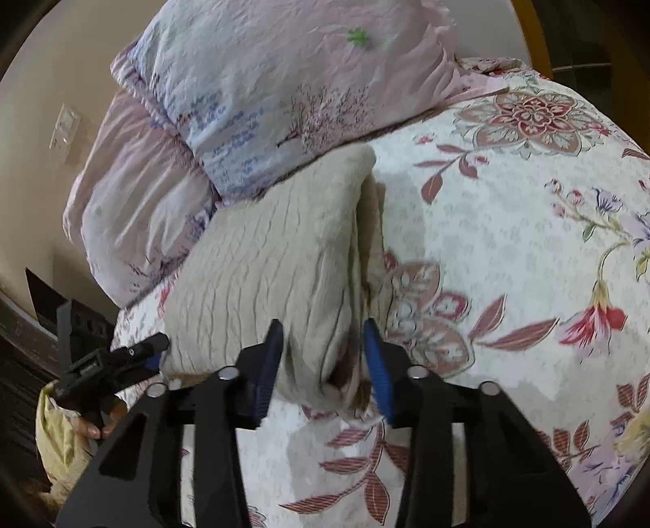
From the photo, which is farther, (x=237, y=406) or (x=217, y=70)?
(x=217, y=70)

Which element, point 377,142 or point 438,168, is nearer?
point 438,168

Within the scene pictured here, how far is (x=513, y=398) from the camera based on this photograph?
0.293 ft

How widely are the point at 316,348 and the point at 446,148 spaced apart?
22.4 cm

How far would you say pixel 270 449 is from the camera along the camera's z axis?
143 mm

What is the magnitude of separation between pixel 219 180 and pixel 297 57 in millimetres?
219

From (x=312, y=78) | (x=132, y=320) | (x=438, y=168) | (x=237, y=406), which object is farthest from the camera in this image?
(x=132, y=320)

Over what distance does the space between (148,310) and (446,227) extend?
0.567 m

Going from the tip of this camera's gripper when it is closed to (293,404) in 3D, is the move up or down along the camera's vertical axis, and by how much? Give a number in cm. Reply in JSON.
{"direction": "down", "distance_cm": 6.2}

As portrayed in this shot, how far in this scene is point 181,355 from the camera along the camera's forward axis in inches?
7.46

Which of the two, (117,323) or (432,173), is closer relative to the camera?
(432,173)

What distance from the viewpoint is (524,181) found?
5.68 inches

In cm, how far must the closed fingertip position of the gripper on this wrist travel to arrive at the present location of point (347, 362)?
1.9

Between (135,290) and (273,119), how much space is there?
0.508m

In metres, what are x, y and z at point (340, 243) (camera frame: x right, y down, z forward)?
(0.008, -0.011, 0.129)

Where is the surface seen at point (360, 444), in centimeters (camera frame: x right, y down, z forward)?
(2.1, 10.6, 11.9)

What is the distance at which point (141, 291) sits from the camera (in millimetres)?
492

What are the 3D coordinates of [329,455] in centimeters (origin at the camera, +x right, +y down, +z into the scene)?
(0.3, 11.9, 12.3)

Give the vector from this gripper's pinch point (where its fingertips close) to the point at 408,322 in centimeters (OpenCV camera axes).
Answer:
(5.2, -0.1, 1.9)

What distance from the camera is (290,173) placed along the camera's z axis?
350 mm

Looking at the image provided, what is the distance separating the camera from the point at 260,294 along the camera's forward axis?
15.1 centimetres

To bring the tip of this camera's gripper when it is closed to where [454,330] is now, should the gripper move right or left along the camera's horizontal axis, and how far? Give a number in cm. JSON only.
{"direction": "right", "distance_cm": 7.5}

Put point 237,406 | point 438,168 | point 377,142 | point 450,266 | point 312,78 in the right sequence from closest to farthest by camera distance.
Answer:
1. point 237,406
2. point 450,266
3. point 438,168
4. point 312,78
5. point 377,142

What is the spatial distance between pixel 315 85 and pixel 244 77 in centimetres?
8.9

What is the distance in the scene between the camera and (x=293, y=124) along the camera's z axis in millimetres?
278

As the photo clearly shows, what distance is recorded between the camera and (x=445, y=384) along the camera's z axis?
6.8cm

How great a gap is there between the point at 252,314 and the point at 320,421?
0.084 m
